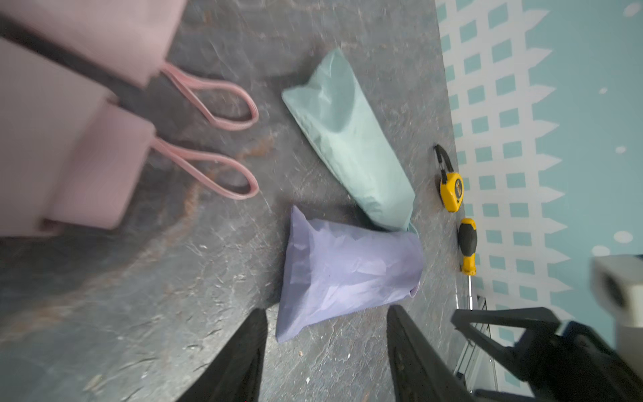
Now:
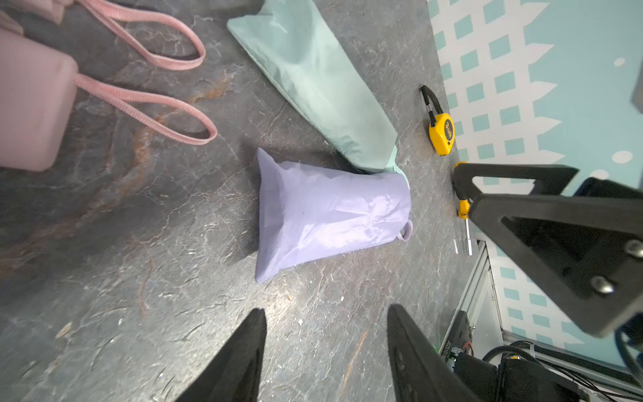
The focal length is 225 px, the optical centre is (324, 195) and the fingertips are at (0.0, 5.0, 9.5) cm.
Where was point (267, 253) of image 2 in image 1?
[292, 313]
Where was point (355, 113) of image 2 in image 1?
[381, 177]
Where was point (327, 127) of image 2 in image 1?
[354, 187]
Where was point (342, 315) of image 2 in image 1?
[347, 373]
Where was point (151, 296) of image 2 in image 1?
[176, 348]
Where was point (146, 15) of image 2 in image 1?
[215, 85]
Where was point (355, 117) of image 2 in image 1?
[381, 180]
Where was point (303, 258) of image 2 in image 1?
[323, 317]
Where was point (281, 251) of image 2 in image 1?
[305, 312]
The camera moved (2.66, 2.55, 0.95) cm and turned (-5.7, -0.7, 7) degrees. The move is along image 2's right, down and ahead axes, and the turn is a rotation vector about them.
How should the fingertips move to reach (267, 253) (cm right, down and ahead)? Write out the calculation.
Same point in image 1: (292, 313)
Lens distortion: small
Without the rotation = (292, 313) rotated by (5.7, 0.7, -7) degrees = (309, 288)
Parallax in x = 309 - 267 = 42 px
Pixels from centre = 309 - 324 = -15 px
Depth = (focal length * move right - pixels from centre * move ahead) / parallax = (225 * 2.66 - (-15) * 0.95) / 42 = (598.5 - (-14.25)) / 42 = 612.75 / 42 = 14.6 cm
Right of the camera: about -3.7 cm
Down from the camera: about 3.5 cm
Offset = (right, down, depth) - fingertips = (-3.7, 3.5, 14.6) - (0.0, 5.0, 9.5) = (-3.7, -1.5, 5.1) cm
Between the fingers? no
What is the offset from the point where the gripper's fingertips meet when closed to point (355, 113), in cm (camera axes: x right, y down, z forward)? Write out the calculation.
Same point in image 1: (381, 177)
Lens distortion: small, but non-square pixels can throw off triangulation
Depth by eye: about 21.1 cm
Right of the camera: about 2.9 cm
Down from the camera: about -7.2 cm
Offset = (right, down, depth) - fingertips = (2.9, -7.2, 21.1) - (0.0, 5.0, 9.5) = (2.9, -12.2, 11.6) cm
Between the fingers? no
